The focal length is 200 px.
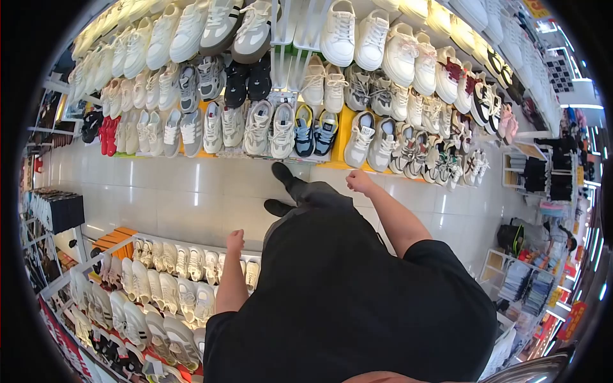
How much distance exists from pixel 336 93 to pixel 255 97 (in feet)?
1.101

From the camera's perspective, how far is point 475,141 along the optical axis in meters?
1.176

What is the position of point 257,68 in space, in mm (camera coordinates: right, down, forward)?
(-242, -539, 607)

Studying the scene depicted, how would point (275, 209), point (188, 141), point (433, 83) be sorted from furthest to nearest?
1. point (275, 209)
2. point (188, 141)
3. point (433, 83)

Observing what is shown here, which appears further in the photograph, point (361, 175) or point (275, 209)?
point (275, 209)

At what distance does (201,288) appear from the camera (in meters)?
0.771

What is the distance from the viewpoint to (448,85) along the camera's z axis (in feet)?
1.504

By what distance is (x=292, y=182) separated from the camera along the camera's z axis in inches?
48.25

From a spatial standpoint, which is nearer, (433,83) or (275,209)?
(433,83)

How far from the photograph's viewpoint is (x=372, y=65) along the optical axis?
1.423 ft

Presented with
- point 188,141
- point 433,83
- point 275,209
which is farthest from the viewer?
point 275,209

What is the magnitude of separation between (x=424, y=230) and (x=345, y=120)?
634 millimetres

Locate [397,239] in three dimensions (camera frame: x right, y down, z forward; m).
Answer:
(0.179, 0.079, 0.411)

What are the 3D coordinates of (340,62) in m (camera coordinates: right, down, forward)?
(0.057, -0.371, 0.412)

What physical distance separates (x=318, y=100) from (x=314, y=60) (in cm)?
18.6

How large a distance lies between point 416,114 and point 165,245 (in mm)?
1860

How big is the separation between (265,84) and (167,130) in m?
0.531

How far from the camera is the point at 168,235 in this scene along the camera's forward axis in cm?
149.2

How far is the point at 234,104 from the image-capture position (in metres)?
0.692

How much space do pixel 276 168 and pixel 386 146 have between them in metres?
0.780

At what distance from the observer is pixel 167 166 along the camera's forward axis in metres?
1.672

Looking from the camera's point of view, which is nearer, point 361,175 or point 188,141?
point 361,175

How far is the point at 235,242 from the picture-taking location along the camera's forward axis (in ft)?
1.860
